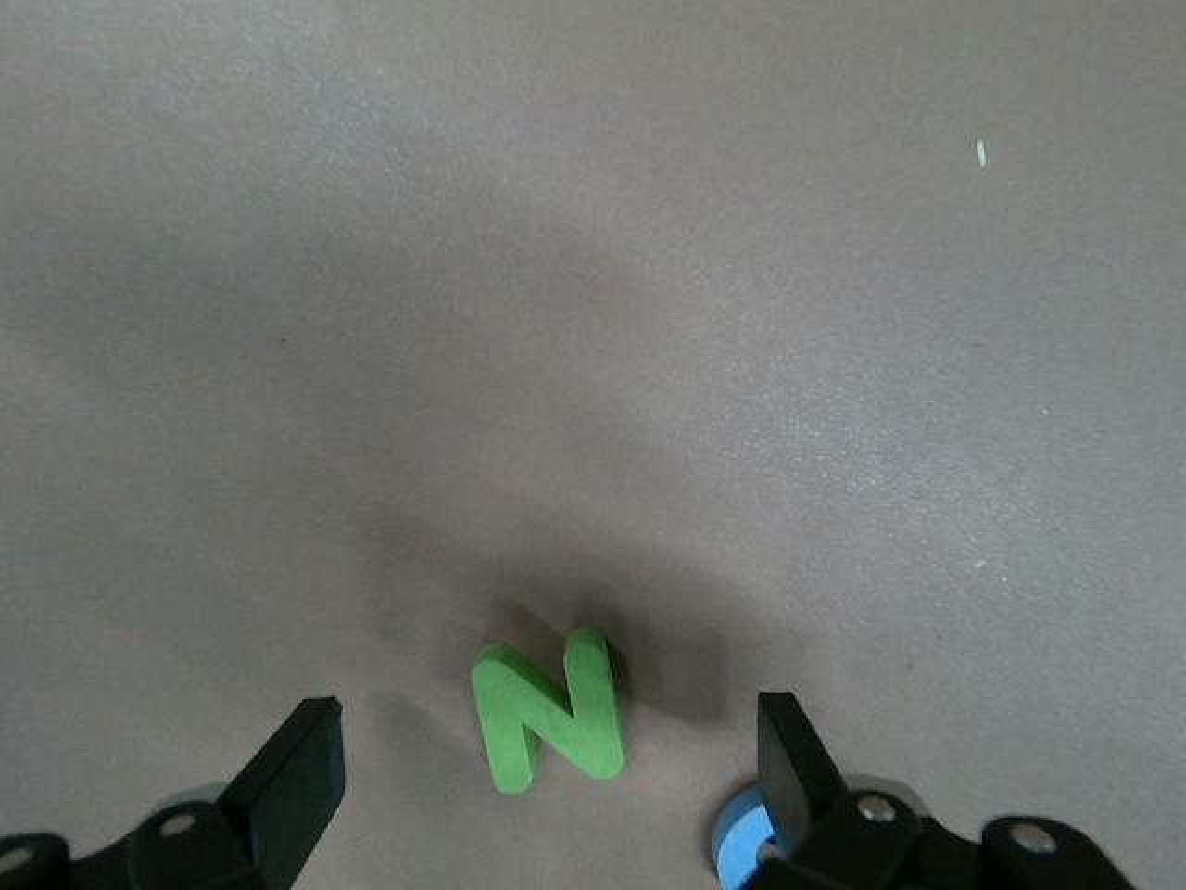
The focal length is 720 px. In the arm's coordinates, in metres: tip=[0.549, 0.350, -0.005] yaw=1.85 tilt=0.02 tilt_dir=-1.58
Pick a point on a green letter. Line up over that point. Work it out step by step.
Green letter: at (525, 705)
Where the gripper would land: (550, 709)
Offset right in the image ≈ -0.005 m
Offset up in the image ≈ 0.005 m
Image right, in the arm's axes = (cos(yaw), sin(yaw)) = (cos(1.85), sin(1.85)) = (-0.276, 0.961)
Image up, in the arm's axes = (-sin(yaw), cos(yaw)) = (-0.961, -0.276)
Move = offset right * image right + offset up * image up = -0.005 * (-0.276, 0.961) + 0.005 * (-0.961, -0.276) = (-0.003, -0.006) m
New position = tip + move = (0.549, 0.350) + (-0.003, -0.006) = (0.546, 0.344) m
Distance to move = sqrt((-0.003)^2 + (-0.006)^2) = 0.007 m
Lined up already (within 0.02 m)? 0.007 < 0.02, so yes
